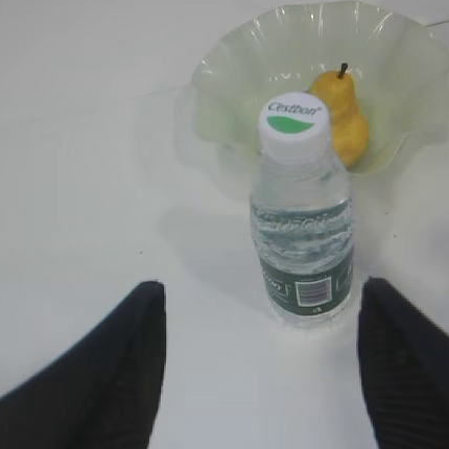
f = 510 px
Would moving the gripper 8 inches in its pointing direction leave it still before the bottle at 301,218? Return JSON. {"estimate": false}
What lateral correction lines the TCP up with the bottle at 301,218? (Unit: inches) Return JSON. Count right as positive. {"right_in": 0.8}
